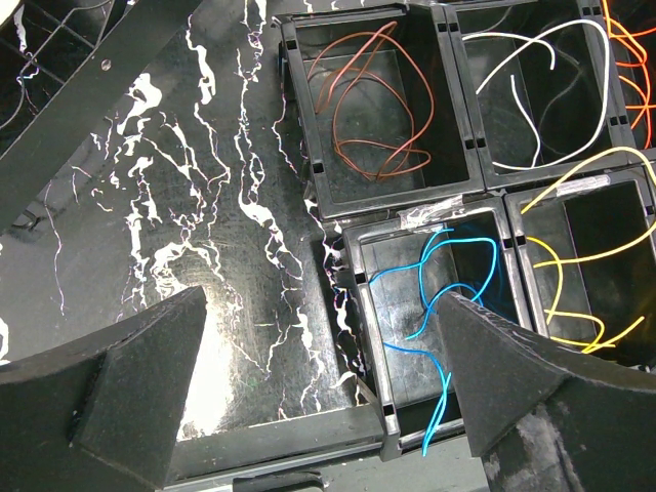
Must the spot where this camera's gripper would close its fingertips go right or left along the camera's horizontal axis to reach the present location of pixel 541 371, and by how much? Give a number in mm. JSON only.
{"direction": "right", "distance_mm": 46}

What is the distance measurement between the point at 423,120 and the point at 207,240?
0.206 metres

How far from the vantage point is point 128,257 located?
0.322 meters

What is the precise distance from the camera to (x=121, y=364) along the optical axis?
0.085 m

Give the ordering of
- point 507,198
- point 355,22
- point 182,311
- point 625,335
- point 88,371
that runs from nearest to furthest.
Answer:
point 88,371 → point 182,311 → point 507,198 → point 355,22 → point 625,335

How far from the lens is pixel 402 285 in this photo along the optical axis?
348mm

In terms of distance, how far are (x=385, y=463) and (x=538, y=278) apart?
8.41 inches

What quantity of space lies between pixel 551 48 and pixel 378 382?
0.311m

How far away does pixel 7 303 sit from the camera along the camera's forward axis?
30.7 centimetres

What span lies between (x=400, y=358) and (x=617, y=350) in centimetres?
19.2

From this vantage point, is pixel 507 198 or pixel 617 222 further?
pixel 617 222

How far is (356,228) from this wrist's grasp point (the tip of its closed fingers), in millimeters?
125

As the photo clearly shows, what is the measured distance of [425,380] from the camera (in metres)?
0.344

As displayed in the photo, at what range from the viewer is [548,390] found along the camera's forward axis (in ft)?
0.263

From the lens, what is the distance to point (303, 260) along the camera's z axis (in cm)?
34.1

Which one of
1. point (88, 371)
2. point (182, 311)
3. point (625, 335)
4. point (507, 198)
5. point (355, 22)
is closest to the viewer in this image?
point (88, 371)

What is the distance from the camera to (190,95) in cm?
33.9

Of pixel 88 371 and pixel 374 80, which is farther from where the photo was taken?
pixel 374 80

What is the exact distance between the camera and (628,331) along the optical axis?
0.336 meters

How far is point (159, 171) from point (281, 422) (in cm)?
23.2

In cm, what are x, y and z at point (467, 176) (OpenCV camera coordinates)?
(9.8, -5.2, 28.4)

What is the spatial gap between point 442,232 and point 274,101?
18.6 cm

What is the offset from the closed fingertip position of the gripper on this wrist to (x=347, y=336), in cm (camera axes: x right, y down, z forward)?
(1.8, 5.5, 19.1)

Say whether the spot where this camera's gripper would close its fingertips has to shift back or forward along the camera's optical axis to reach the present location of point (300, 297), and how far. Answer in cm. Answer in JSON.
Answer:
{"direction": "forward", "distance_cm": 18.9}

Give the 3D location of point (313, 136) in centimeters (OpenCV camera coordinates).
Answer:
(-1.1, -7.6, 26.9)

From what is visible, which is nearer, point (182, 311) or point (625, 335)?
point (182, 311)

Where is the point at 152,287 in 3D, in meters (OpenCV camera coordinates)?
(-0.144, 0.031, 0.323)
